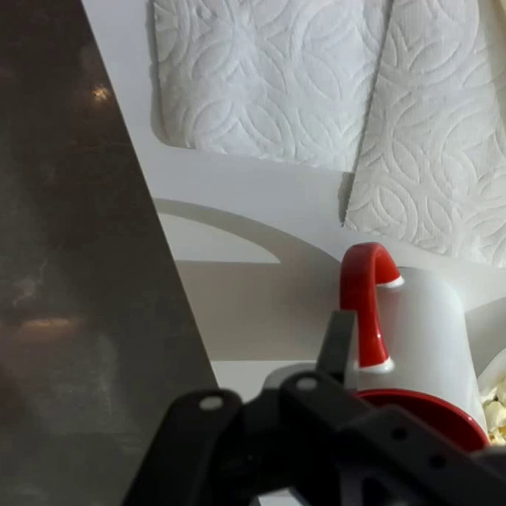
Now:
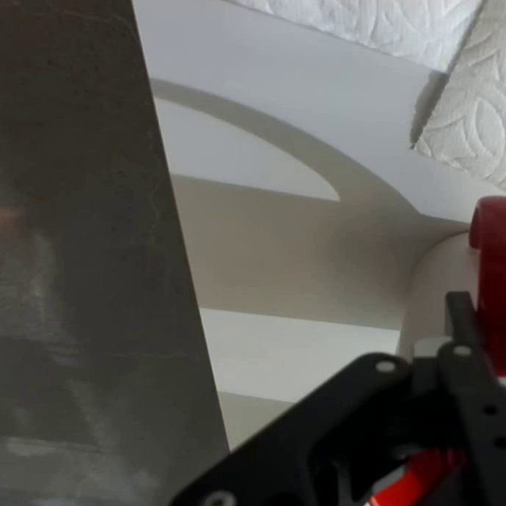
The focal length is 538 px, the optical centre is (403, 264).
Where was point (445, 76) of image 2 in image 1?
[352, 175]
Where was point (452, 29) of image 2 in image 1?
[348, 144]
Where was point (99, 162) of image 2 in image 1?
[148, 264]
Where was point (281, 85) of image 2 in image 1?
[243, 197]
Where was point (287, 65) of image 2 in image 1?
[244, 183]
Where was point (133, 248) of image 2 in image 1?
[183, 336]
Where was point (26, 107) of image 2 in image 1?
[85, 225]
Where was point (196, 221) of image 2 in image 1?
[200, 301]
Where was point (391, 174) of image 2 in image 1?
[332, 247]
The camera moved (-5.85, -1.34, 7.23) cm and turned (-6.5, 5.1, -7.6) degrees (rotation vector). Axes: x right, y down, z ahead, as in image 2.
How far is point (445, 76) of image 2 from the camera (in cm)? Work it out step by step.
In image 1: (352, 175)
Lens distortion: small
Corrected for the turn = (352, 175) rotated by (6.5, -5.1, 7.6) degrees = (318, 100)
Shift in x = 318 - 445 = -127 px
Pixels from centre = 318 - 403 = -85 px
Depth = (focal length * move right - pixels from centre * move ahead) / shift = (538 * (-5.85) - (-85) * 7.23) / (-127) = (-3147.3 - (-614.55)) / (-127) = -2532.75 / (-127) = 19.9 cm
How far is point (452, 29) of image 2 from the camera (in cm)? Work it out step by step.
In image 1: (348, 144)
Lens distortion: small
Corrected for the turn = (348, 144) rotated by (6.5, -5.1, 7.6) degrees = (318, 66)
Shift in x = 318 - 452 = -134 px
Pixels from centre = 318 - 403 = -85 px
Depth = (focal length * move right - pixels from centre * move ahead) / shift = (538 * (-5.85) - (-85) * 7.23) / (-134) = (-3147.3 - (-614.55)) / (-134) = -2532.75 / (-134) = 18.9 cm
